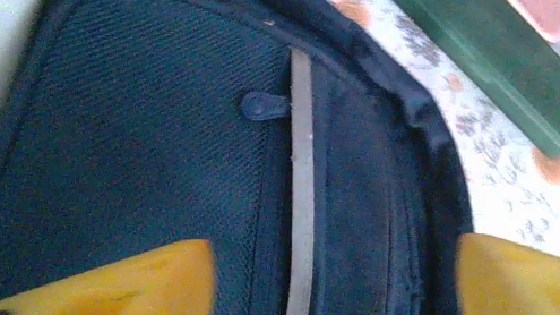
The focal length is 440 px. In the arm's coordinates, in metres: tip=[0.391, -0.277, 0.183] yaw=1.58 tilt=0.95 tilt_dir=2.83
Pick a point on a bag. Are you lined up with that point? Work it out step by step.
Bag: at (166, 167)
Where the gripper would land, going straight down: (237, 279)
Gap right in the picture ≈ -0.033 m
Gap up in the picture ≈ 0.041 m
Picture right, in the arm's axes = (cos(yaw), sin(yaw)) = (cos(1.58), sin(1.58)) = (-0.009, 1.000)
Picture up, in the arm's axes = (-sin(yaw), cos(yaw)) = (-1.000, -0.009)
Move = gap right × picture right + gap up × picture up = -0.033 × (-0.009, 1.000) + 0.041 × (-1.000, -0.009) = (-0.041, -0.033) m
New position = tip + move = (0.391, -0.277) + (-0.041, -0.033) = (0.350, -0.310) m
Length of the move = √((-0.041)² + (-0.033)²) = 0.053 m
Lined up (within 0.02 m)? 0.053 ≥ 0.02, so no
